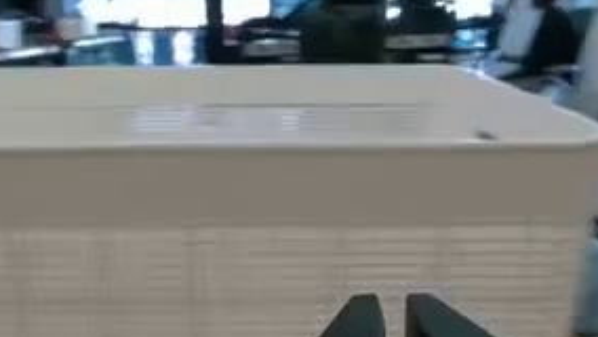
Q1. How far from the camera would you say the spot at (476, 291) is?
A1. 0.201 metres.

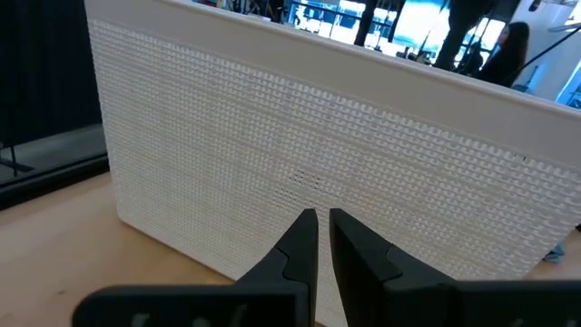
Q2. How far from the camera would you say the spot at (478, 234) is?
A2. 0.168 metres.

